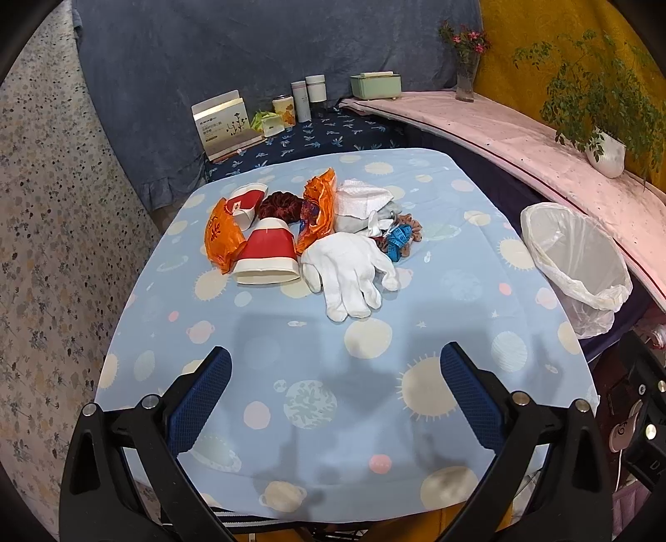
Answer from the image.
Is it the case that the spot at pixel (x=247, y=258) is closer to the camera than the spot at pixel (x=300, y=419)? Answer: No.
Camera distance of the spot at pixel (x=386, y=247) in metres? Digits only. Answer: 0.33
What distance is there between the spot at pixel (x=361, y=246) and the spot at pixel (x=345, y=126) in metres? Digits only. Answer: 0.77
